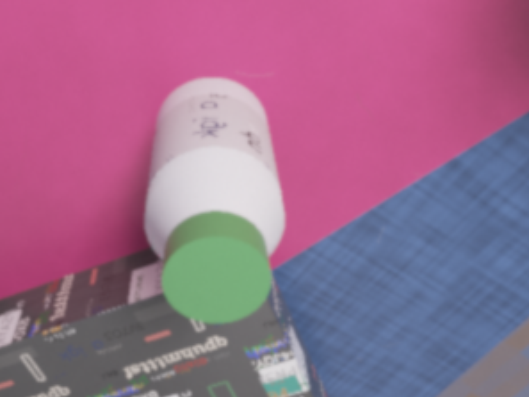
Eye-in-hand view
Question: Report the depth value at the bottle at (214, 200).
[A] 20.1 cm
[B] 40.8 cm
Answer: A

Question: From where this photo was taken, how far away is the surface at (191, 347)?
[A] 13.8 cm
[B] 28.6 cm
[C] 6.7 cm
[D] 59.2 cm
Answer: B

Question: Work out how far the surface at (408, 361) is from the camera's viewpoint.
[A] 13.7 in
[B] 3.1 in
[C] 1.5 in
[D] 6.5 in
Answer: A

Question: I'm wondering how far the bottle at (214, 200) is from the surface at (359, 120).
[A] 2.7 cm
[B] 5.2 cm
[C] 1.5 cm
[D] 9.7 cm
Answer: D

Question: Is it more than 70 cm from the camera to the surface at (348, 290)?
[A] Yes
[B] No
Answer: B

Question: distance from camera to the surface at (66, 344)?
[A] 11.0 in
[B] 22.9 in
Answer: A

